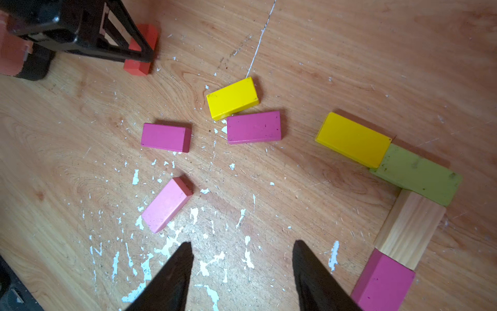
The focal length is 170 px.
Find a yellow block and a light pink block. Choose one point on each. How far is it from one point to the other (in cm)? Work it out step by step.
Yellow block: at (233, 98), depth ≈ 20.6 cm
Light pink block: at (175, 195), depth ≈ 21.1 cm
Difference across the image ≈ 12.9 cm
Depth difference = 21.1 - 20.6 = 0.5 cm
Straight-line distance = √(difference across the image² + depth difference²) = √(12.9² + 0.5²) = 12.9 cm
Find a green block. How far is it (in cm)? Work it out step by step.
Pixel: (411, 172)
Opposite edges: (409, 189), (423, 158)
Apparent span = √((423 - 409)² + (189 - 158)²) = 34 px
Actual span ≈ 3.0 cm
Distance = focal length × actual span / apparent span = 170 × 3.0 / 34 = 15.0 cm
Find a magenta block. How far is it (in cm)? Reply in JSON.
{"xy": [385, 279], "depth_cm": 16.0}
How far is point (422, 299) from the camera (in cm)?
16.4
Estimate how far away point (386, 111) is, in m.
0.182
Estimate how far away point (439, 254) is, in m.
0.164
